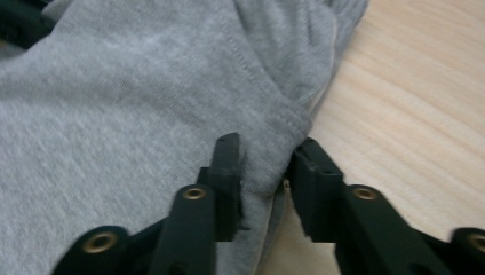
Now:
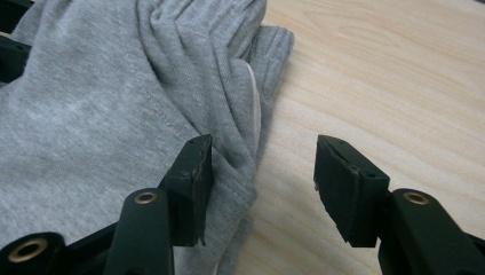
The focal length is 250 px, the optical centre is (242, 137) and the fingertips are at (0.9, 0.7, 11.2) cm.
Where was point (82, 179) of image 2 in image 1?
[155, 109]
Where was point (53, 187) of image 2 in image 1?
[126, 113]
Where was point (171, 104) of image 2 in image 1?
[249, 47]
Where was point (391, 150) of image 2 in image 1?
[453, 124]
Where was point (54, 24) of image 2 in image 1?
out of view
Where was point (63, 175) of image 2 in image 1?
[137, 103]
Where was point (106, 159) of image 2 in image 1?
[183, 92]
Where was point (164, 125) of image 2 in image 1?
[240, 67]
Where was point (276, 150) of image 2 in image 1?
[335, 109]
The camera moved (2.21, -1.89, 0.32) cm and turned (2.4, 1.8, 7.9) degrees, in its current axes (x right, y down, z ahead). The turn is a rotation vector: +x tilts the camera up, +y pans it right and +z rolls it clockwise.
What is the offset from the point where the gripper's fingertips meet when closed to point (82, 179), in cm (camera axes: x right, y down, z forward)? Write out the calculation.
Match in image 1: (155, 109)
Lens distortion: small
Corrected for the turn = (155, 109) rotated by (-2.4, -1.8, -7.9) degrees = (144, 132)
Disparity in x = 144 - 82 = 62 px
Pixels from centre = 144 - 242 = -98 px
Depth = (focal length · move right - pixels from centre · move ahead) / disparity = (250 · 2.21 - (-98) · 0.32) / 62 = (552.5 - (-31.36)) / 62 = 583.86 / 62 = 9.4 cm
Right of the camera = (x - centre x) · depth / focal length = (82 - 242) · 9.4 / 250 = -6.0 cm
Down from the camera = (y - centre y) · depth / focal length = (179 - 137) · 9.4 / 250 = 1.6 cm
From the fingertips = (right, down, depth) - fingertips = (-6.0, 1.6, 9.4) - (0.9, 0.7, 11.2) = (-6.9, 0.9, -1.8) cm
Between the fingers? no
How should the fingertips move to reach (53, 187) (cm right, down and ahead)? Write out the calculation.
Match in image 1: (126, 113)
Lens distortion: small
Corrected for the turn = (126, 113) rotated by (-2.4, -1.8, -7.9) degrees = (115, 140)
Disparity in x = 115 - 53 = 62 px
Pixels from centre = 115 - 242 = -127 px
Depth = (focal length · move right - pixels from centre · move ahead) / disparity = (250 · 2.21 - (-127) · 0.32) / 62 = (552.5 - (-40.64)) / 62 = 593.14 / 62 = 9.6 cm
Right of the camera = (x - centre x) · depth / focal length = (53 - 242) · 9.6 / 250 = -7.3 cm
Down from the camera = (y - centre y) · depth / focal length = (187 - 137) · 9.6 / 250 = 1.9 cm
From the fingertips = (right, down, depth) - fingertips = (-7.3, 1.9, 9.6) - (0.9, 0.7, 11.2) = (-8.2, 1.2, -1.6) cm
Between the fingers? no
